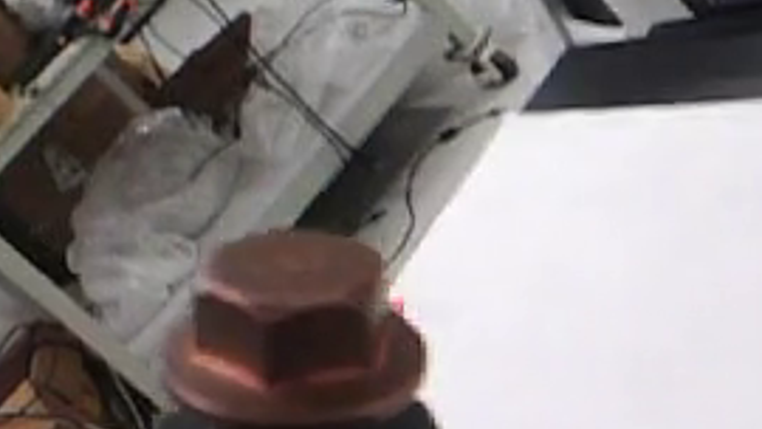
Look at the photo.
the copper-coloured bolt at column 297, row 337, width Answer: 0.7 inches
Report the depth value at the copper-coloured bolt at column 297, row 337. Answer: 3.9 inches
